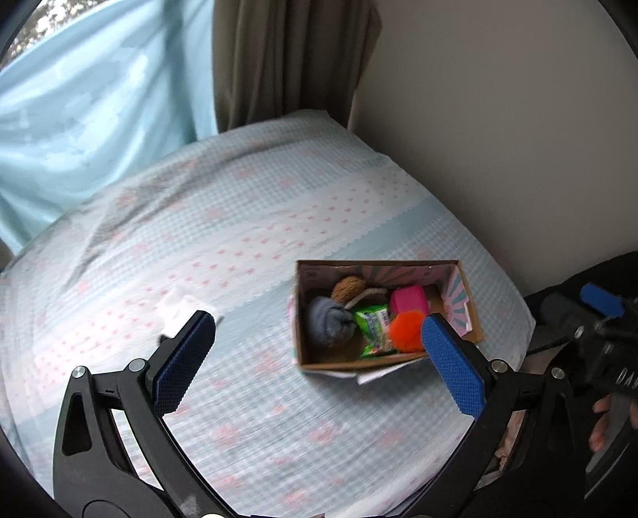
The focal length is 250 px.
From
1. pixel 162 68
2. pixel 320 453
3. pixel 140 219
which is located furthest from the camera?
pixel 162 68

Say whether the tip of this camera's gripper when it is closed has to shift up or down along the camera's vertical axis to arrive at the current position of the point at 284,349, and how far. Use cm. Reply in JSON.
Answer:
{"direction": "down", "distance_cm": 15.0}

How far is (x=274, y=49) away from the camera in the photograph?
0.600 meters

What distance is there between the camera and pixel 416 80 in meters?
0.643

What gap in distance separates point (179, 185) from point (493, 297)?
0.865 metres

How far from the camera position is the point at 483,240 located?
0.707m

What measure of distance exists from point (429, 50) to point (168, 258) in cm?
94.1

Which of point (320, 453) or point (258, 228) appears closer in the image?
point (320, 453)

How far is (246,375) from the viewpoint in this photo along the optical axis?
0.372 m

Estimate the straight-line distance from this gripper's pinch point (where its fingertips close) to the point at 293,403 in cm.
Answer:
32.3

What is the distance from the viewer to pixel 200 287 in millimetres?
448

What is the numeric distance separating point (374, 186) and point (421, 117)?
13.27 inches

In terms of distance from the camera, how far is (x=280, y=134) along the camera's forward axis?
703 millimetres

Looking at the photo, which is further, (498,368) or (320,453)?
(320,453)

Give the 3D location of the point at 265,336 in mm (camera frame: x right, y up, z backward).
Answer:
(-97, -164, -418)

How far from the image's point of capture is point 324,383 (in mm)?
377

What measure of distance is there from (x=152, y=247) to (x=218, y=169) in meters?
0.274

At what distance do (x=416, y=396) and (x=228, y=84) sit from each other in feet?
3.176

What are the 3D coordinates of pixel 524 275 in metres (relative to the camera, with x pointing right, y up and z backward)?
(0.680, -0.098, -0.599)

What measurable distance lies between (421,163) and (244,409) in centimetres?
88.8

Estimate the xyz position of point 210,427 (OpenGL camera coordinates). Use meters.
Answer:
(-0.186, -0.311, -0.303)

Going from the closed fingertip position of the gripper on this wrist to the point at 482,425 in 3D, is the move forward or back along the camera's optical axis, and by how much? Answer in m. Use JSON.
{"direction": "back", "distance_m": 0.090}

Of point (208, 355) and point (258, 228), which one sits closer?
point (208, 355)

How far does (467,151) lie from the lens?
2.059 ft

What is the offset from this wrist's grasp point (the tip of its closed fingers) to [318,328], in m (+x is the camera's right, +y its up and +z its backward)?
(0.000, -0.093, -0.235)

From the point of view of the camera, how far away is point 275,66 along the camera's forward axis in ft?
2.166

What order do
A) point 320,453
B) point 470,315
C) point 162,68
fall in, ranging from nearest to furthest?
point 320,453 < point 470,315 < point 162,68
